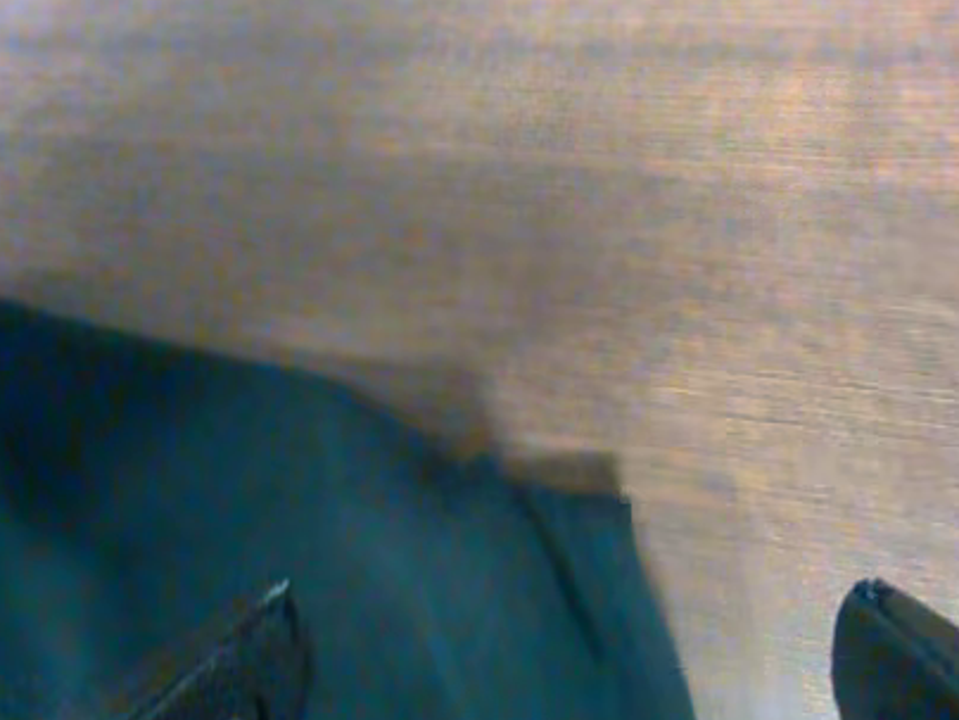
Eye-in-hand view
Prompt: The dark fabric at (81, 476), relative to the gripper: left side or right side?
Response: Left.

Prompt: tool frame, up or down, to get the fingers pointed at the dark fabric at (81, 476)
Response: Down.

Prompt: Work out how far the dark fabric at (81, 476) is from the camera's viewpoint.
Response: Roughly 23.0 cm.

